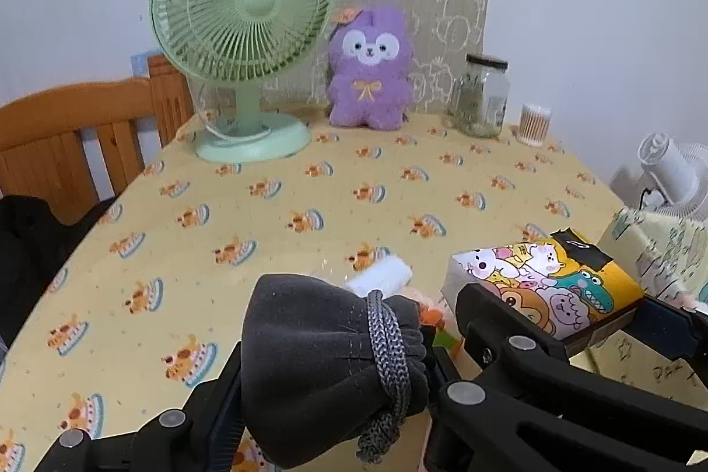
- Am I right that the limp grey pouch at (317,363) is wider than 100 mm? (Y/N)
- N
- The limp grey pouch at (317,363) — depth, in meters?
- Its depth is about 0.091 m.
